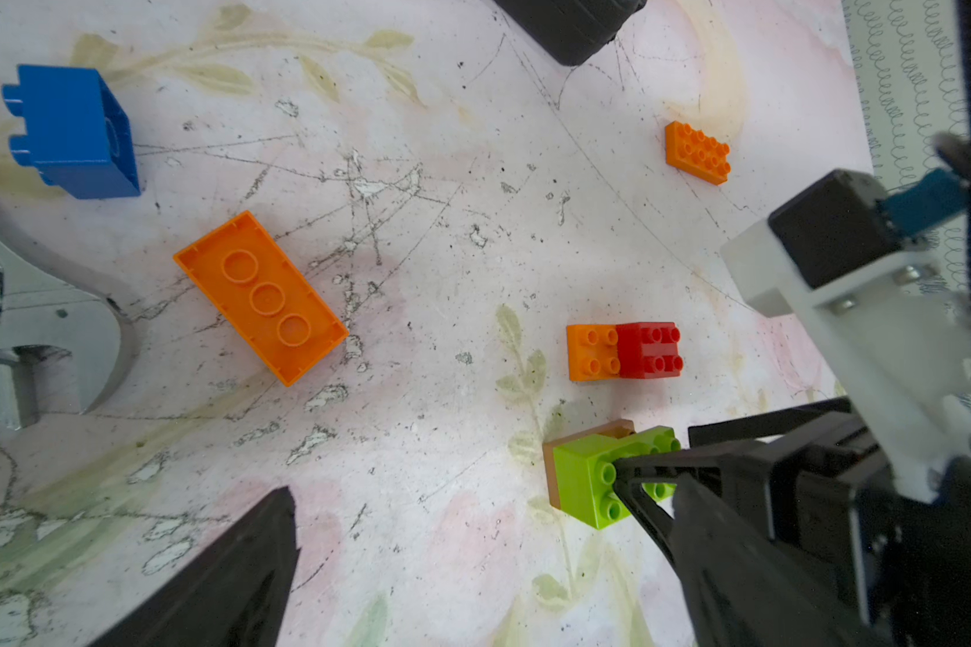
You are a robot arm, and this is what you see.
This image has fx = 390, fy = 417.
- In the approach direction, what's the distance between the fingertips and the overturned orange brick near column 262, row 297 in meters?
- 0.08 m.
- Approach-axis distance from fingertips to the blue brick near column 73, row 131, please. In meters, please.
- 0.07 m.
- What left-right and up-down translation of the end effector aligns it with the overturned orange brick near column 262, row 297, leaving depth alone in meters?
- 0.09 m left and 0.01 m up.
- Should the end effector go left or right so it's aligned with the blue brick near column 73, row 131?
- Left.
